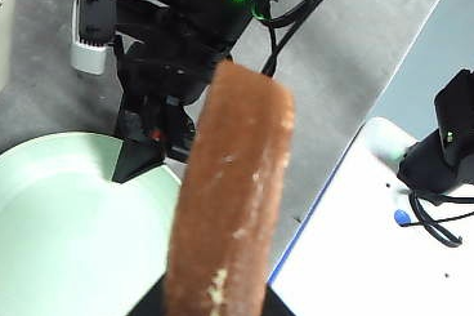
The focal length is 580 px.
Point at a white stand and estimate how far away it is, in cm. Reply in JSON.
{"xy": [394, 253], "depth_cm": 58.3}
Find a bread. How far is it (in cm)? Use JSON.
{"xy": [229, 163], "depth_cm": 8.4}
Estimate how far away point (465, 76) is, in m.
0.528
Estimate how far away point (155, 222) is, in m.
0.503
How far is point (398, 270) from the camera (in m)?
0.576
